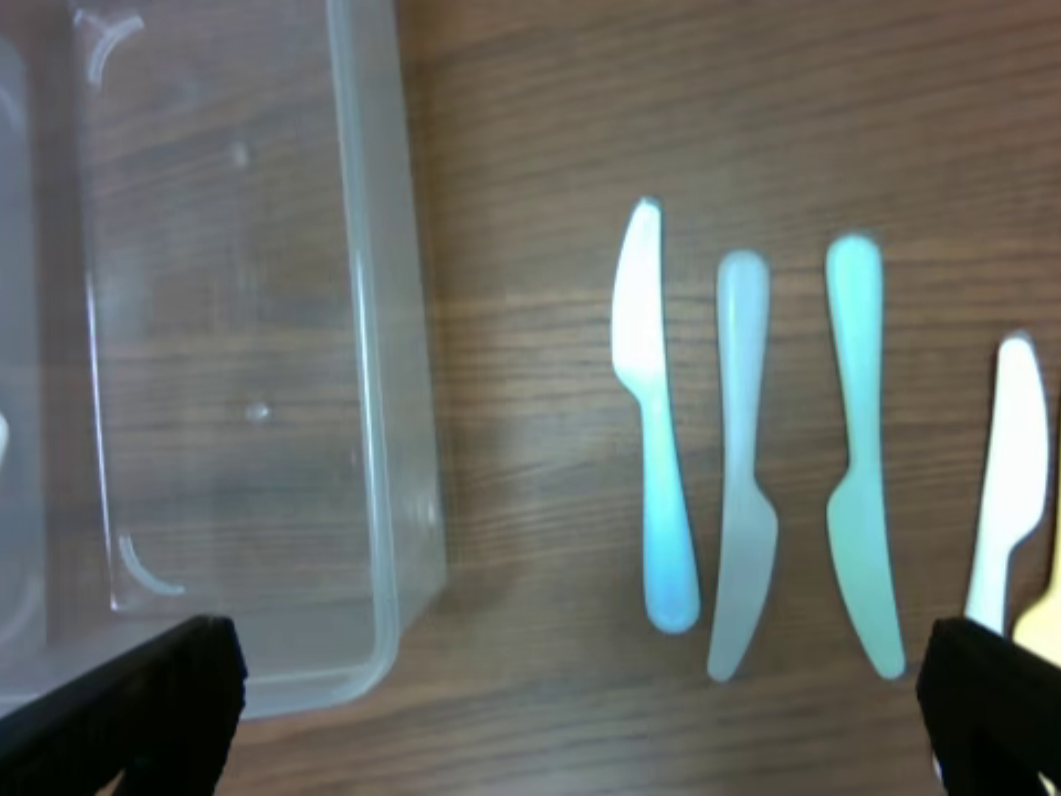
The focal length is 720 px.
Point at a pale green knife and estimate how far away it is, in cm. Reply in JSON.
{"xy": [854, 257], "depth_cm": 29.2}
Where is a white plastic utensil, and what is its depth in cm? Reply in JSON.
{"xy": [750, 520], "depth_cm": 29.3}
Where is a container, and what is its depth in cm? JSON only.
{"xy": [151, 147], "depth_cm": 33.8}
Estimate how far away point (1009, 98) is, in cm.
29.0
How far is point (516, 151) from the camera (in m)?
0.315
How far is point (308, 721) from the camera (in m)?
0.313
